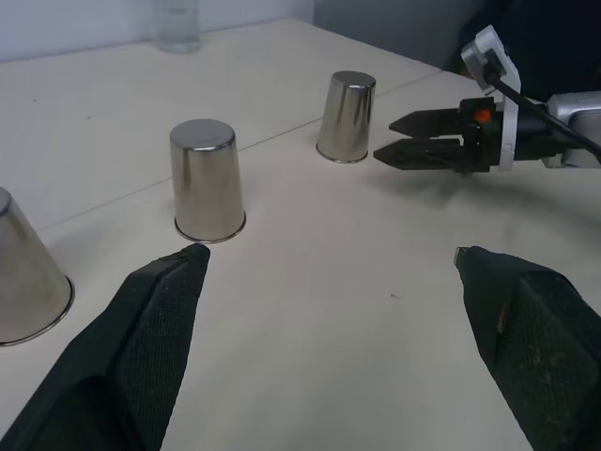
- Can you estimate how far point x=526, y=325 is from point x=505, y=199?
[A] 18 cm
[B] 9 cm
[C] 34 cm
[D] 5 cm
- [C] 34 cm
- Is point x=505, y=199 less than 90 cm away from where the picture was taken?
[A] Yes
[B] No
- [A] Yes
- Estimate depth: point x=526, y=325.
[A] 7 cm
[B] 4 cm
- [A] 7 cm
